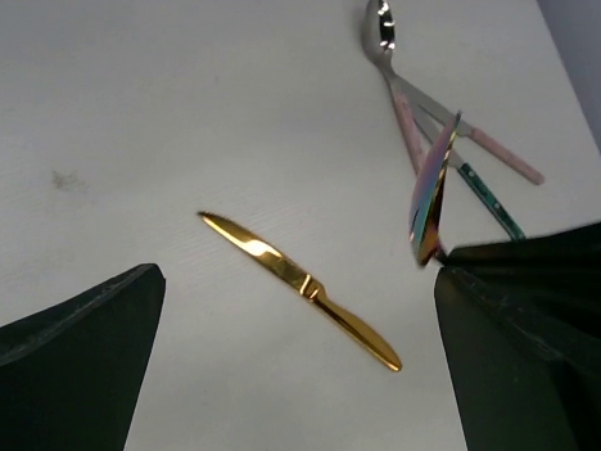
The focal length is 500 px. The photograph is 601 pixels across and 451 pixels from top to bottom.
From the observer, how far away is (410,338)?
0.446 metres

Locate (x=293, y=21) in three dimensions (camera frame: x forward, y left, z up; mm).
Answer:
(445, 6, 182)

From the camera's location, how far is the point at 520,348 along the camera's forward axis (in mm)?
88

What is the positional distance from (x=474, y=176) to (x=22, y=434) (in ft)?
1.618

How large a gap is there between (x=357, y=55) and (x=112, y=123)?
9.38 inches

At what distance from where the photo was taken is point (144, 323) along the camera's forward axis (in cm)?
13.8

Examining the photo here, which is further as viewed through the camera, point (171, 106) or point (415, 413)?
point (415, 413)

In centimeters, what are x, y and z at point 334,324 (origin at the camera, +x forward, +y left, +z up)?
(41.3, -2.8, -8.1)

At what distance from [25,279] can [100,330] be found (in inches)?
9.49

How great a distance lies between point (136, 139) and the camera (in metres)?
0.362

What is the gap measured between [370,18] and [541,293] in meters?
0.368

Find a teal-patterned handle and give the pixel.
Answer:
(486, 202)

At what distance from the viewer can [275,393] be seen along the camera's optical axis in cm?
37.9

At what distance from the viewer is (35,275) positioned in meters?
0.318

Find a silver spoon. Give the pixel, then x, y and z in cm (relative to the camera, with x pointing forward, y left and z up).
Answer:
(380, 31), at (46.5, -7.5, 18.2)

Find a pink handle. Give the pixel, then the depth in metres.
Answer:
(496, 153), 0.538 metres

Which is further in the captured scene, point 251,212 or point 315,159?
point 315,159

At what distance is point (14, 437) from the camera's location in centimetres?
8.0

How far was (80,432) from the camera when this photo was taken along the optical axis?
0.333ft

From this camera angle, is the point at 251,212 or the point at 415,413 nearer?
the point at 251,212
